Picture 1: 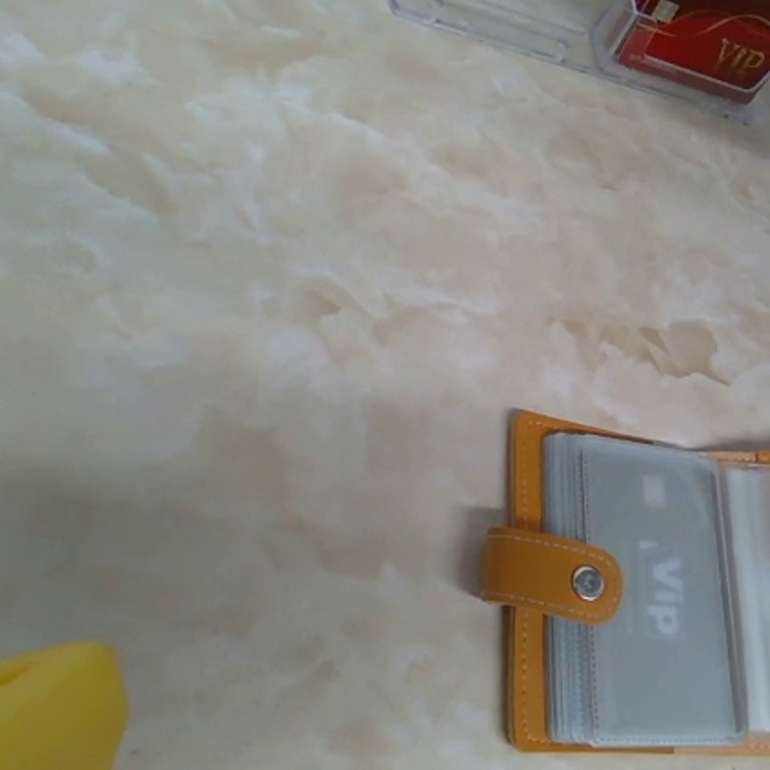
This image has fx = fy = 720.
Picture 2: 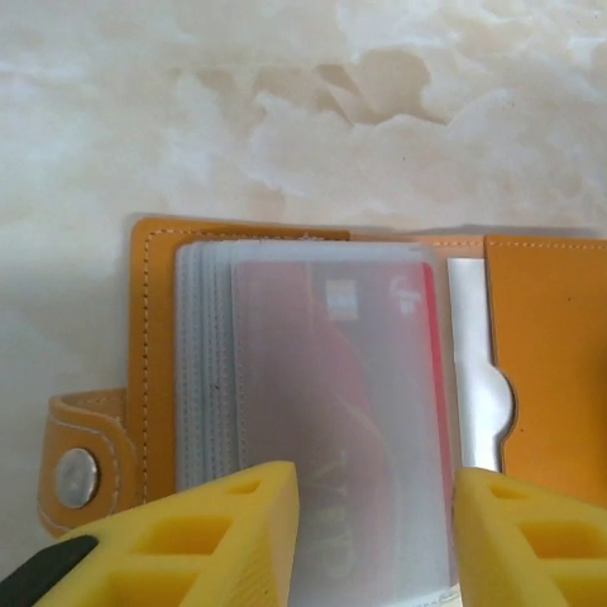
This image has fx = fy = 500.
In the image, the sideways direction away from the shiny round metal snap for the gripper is right.
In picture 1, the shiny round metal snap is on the right.
